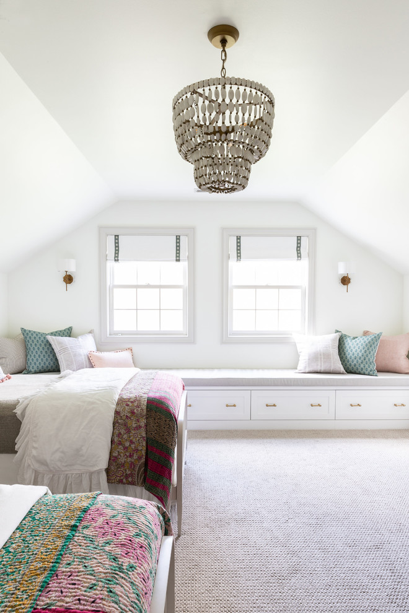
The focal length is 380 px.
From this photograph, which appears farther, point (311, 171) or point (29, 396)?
point (311, 171)

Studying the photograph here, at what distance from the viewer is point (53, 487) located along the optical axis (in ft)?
7.45

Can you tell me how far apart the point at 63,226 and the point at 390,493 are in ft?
13.0

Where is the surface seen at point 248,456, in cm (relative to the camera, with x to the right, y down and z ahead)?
(39, 135, 345)

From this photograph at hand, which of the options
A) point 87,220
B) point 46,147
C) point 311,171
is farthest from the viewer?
point 87,220

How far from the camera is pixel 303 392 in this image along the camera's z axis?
4.12 metres

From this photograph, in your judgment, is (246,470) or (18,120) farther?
(246,470)

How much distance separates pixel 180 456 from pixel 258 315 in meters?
2.69

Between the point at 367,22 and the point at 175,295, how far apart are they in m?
3.45

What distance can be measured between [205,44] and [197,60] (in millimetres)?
137

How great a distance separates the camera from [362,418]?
4.13m

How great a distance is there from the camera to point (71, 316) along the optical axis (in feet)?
15.1

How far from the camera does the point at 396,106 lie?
7.60 ft

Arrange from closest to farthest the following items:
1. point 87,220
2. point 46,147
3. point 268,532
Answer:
point 268,532, point 46,147, point 87,220

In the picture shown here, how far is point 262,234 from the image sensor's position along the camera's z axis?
183 inches

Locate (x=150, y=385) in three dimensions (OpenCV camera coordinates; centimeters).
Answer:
(-39, 57, 278)

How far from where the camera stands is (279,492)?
2.80 metres

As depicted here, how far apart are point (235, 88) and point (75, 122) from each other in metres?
1.22

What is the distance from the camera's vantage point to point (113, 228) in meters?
4.61

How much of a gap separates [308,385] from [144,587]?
333 centimetres

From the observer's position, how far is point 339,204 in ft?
13.1

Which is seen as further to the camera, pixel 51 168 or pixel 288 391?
pixel 288 391

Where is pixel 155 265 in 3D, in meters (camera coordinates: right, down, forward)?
(-0.60, -0.50, 4.72)
